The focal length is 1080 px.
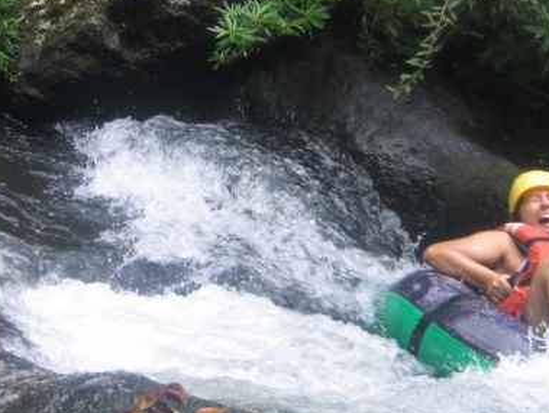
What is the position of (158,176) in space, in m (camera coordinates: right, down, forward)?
(-0.61, -0.16, 5.66)

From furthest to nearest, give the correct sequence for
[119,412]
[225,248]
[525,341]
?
1. [225,248]
2. [525,341]
3. [119,412]

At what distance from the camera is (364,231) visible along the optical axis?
5.62 meters

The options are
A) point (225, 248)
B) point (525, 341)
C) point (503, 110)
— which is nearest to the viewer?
point (525, 341)

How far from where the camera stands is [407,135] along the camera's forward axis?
582cm

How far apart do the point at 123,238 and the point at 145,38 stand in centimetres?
158

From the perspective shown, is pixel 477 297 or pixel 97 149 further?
pixel 97 149

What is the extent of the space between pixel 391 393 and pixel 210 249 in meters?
1.43

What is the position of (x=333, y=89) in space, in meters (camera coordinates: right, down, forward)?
(0.33, -0.66, 6.07)

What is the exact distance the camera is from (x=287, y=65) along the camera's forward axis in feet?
20.6

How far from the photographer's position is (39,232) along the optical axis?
4.95m

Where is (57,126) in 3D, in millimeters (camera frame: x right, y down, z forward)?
(-1278, -468, 6301)

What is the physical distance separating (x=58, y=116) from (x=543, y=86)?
9.10 ft

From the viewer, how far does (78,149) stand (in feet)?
19.9

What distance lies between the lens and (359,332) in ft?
15.4

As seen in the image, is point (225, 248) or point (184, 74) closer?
point (225, 248)

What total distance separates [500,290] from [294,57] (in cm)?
214

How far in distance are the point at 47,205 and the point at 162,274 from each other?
0.82 meters

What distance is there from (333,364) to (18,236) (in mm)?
1575

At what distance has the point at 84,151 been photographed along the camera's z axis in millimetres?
6033

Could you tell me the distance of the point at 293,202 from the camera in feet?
18.2

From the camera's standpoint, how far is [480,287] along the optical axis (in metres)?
4.83
